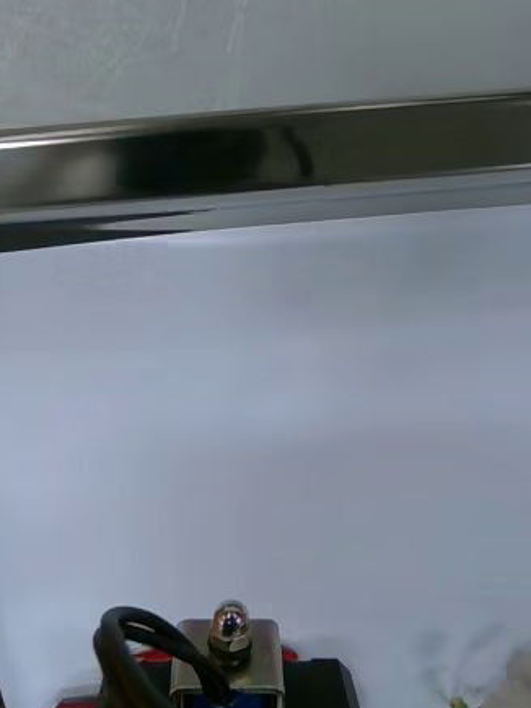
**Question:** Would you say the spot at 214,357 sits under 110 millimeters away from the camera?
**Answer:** no

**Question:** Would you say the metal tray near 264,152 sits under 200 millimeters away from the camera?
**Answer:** yes

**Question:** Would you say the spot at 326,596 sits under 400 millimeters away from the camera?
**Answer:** yes

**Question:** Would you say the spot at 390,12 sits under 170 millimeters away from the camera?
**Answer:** yes

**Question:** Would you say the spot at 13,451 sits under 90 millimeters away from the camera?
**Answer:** no

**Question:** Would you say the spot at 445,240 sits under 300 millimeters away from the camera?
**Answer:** yes

